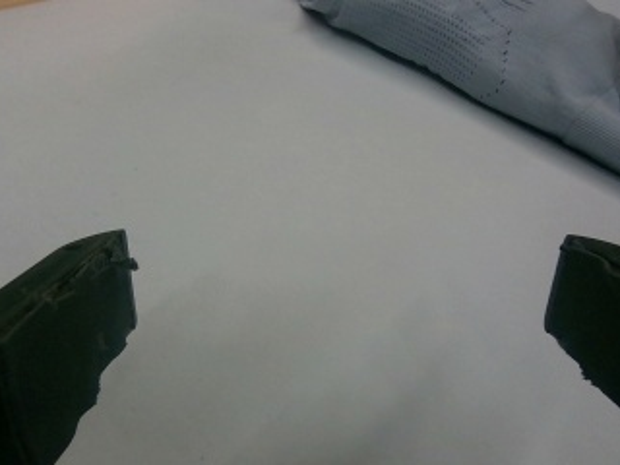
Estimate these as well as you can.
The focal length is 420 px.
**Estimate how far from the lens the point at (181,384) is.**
~14.5 cm

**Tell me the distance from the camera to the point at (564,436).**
~14.5 cm

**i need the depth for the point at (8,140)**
~21.9 cm

